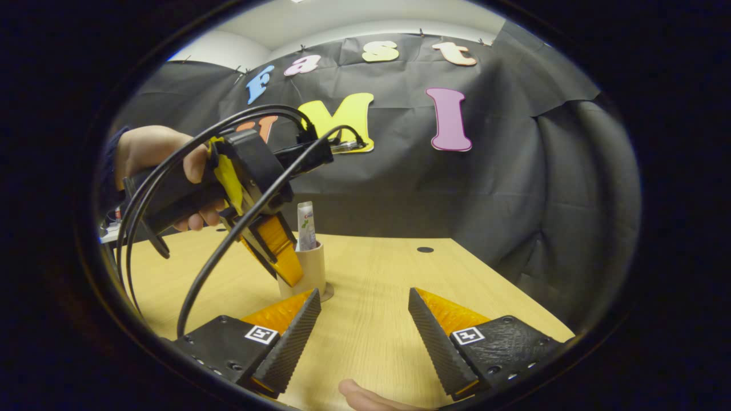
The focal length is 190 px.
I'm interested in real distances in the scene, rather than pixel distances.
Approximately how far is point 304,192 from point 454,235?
62.7 centimetres

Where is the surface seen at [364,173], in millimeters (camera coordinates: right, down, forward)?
(-16, -151, 653)

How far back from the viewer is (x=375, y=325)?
0.213 m

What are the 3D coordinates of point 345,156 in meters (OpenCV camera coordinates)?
(-0.088, -0.231, 0.663)

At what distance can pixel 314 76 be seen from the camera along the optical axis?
666 millimetres

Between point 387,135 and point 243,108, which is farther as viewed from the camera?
point 243,108

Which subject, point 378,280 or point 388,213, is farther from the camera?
point 388,213

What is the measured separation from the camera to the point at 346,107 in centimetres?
63.8

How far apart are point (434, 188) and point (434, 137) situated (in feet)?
0.685

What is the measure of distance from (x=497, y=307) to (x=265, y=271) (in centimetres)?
48.4

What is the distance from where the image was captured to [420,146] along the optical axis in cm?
58.6

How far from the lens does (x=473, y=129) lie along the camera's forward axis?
0.531 meters

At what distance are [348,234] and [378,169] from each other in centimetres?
31.1

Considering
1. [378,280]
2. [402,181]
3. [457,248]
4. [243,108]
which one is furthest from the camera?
[243,108]

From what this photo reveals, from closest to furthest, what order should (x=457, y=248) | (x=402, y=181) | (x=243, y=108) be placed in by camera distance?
(x=457, y=248) → (x=402, y=181) → (x=243, y=108)

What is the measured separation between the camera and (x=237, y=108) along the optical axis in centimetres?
77.6

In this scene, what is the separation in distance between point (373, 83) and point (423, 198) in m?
0.607

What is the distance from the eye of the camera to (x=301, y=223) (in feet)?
0.869

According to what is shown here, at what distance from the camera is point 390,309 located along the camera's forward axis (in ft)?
0.837

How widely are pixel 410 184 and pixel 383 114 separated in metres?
0.327

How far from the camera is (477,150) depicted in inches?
21.37

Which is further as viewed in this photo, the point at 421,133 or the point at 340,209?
the point at 340,209

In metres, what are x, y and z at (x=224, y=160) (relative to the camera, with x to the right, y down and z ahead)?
(-0.136, -0.053, 0.127)
